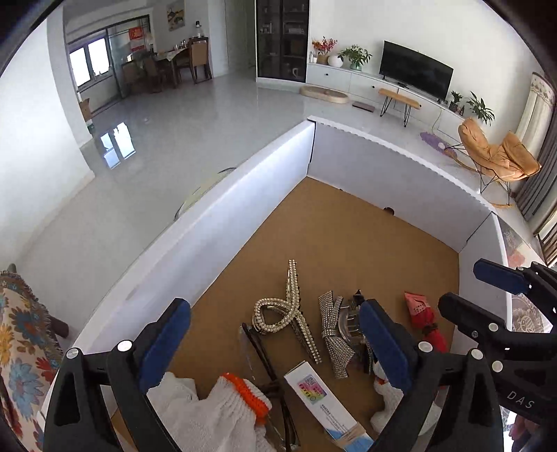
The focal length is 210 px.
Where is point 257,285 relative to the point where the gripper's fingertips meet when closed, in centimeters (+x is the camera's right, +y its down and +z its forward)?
(-1.5, 1.0, 8.2)

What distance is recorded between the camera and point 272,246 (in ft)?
0.783

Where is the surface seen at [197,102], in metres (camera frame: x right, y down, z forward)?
(-0.959, -1.760, 2.190)

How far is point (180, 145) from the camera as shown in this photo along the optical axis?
1.535m

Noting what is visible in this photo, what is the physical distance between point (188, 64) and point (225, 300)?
13.466 ft

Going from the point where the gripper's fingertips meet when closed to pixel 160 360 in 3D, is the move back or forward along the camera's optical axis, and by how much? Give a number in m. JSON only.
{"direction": "back", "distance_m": 0.063}

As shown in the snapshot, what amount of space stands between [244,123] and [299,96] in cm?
105.6

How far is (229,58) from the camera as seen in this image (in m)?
2.763

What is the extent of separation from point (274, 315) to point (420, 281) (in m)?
0.177

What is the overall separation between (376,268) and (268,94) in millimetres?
2780

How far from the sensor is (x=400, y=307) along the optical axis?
19.4cm

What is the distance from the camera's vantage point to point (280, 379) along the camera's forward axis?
0.517ft

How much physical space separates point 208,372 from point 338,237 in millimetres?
201

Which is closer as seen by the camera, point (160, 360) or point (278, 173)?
point (160, 360)

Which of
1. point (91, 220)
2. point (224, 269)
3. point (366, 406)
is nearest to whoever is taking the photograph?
point (366, 406)

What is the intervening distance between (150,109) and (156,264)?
10.660 ft

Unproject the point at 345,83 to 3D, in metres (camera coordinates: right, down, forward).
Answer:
(0.907, -1.979, 2.067)

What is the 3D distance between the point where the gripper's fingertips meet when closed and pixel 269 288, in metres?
0.081

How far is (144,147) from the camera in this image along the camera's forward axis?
61.94 inches

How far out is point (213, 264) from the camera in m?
0.204

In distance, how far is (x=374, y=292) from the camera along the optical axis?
8.11 inches

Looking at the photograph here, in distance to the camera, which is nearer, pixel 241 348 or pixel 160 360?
pixel 160 360

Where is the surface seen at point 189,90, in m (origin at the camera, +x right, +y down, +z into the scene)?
(-1.314, -2.362, 2.582)

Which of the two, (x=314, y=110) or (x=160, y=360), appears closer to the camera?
(x=160, y=360)

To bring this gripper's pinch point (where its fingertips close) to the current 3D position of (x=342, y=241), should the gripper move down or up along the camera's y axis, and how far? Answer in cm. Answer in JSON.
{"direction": "up", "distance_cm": 3.5}

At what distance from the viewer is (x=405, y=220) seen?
26.5 cm

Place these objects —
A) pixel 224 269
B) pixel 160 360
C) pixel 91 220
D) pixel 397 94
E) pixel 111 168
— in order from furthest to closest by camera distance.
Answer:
pixel 397 94, pixel 111 168, pixel 91 220, pixel 224 269, pixel 160 360
